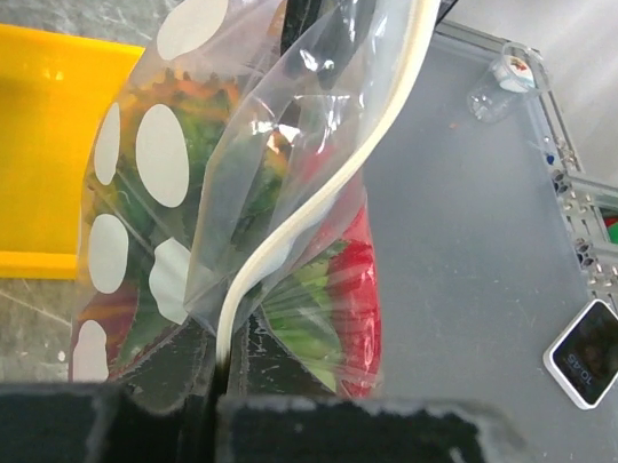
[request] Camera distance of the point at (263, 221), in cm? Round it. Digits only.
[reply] 10
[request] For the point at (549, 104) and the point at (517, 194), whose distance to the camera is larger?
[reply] point at (549, 104)
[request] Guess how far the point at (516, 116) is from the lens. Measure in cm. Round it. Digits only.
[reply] 83
